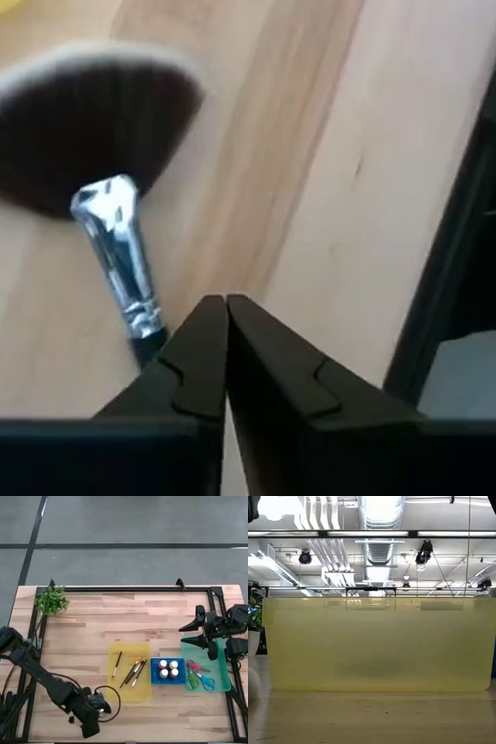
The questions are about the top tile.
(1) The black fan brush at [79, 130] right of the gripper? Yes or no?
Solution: No
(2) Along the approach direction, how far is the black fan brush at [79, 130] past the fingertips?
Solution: 4.1 cm
